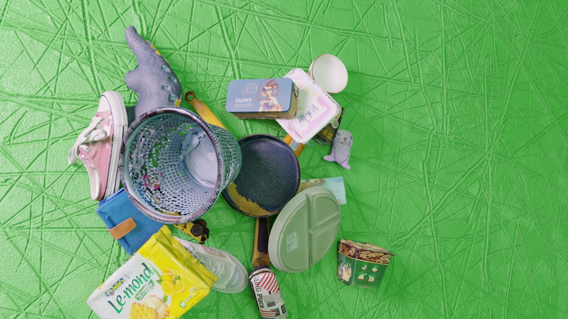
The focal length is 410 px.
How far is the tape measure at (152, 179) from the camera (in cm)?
91.1
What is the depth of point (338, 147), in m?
1.105
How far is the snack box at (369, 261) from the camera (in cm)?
105.8
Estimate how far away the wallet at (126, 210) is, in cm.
86.2
